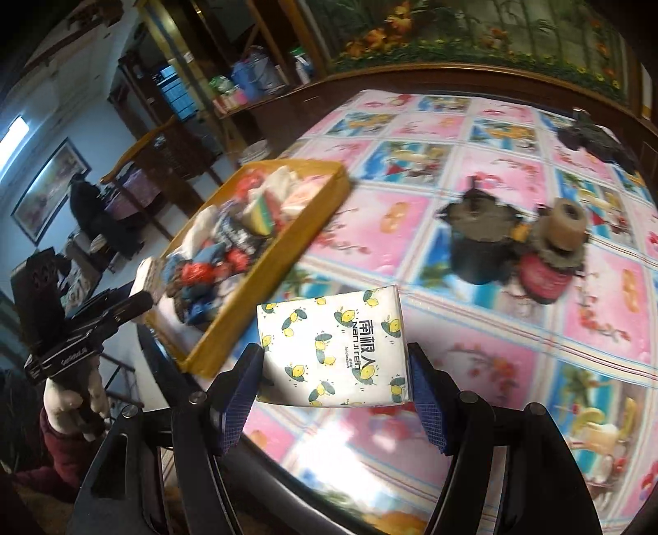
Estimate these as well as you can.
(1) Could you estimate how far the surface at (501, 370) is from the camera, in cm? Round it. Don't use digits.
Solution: Sixteen centimetres
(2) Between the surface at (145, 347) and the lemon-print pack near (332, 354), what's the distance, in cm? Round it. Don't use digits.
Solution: Thirty-six centimetres
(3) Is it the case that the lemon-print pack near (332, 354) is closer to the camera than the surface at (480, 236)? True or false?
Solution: True
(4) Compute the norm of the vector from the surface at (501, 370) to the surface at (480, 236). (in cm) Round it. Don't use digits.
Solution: Eleven centimetres
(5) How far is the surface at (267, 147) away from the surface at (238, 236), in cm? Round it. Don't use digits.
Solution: One hundred eighty-four centimetres
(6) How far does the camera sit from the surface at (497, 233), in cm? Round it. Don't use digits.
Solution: Seventeen centimetres
